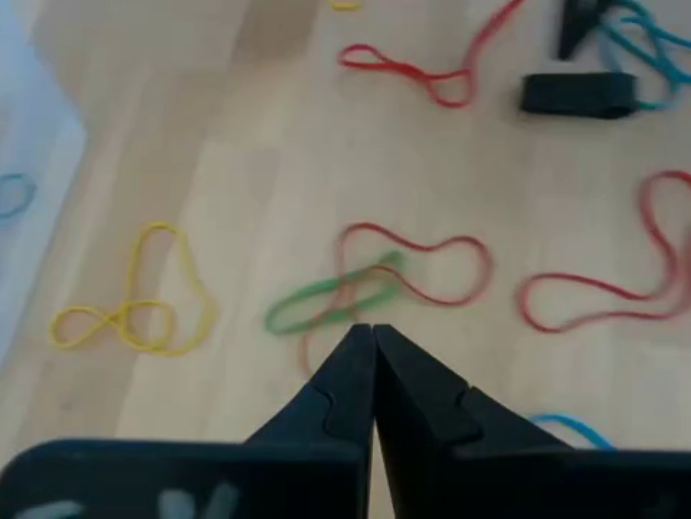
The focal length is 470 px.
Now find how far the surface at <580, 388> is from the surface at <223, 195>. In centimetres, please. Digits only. 20.9
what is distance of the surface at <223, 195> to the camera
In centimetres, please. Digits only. 26.1
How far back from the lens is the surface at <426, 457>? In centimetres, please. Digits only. 6.5
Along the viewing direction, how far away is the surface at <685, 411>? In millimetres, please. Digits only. 229
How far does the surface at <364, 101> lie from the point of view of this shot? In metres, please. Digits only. 0.281
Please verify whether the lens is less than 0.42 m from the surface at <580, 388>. yes
